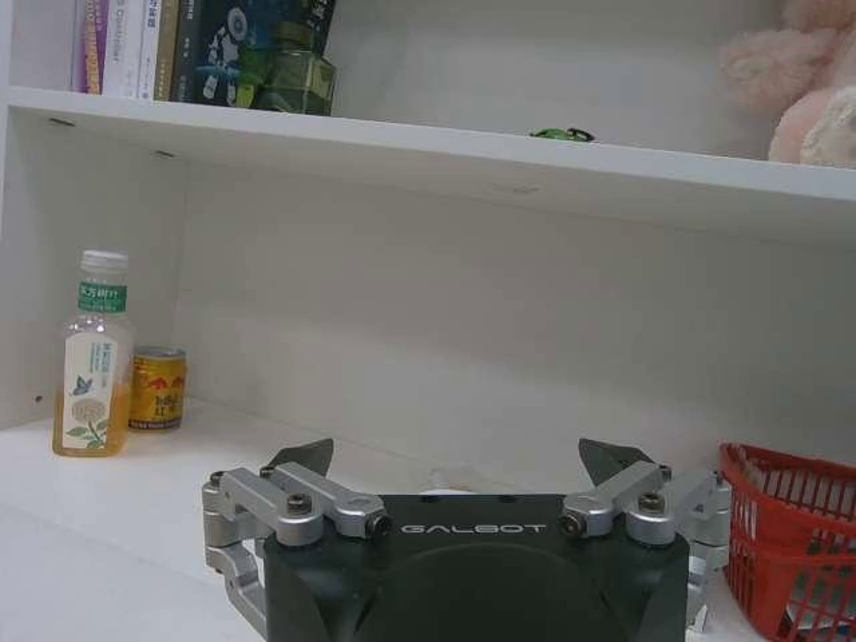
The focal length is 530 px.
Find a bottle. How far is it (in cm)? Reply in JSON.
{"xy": [94, 355], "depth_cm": 50.3}
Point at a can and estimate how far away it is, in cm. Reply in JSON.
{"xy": [158, 389], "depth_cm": 59.0}
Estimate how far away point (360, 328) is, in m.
0.666
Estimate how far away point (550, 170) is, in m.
0.376
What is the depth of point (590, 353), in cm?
58.8
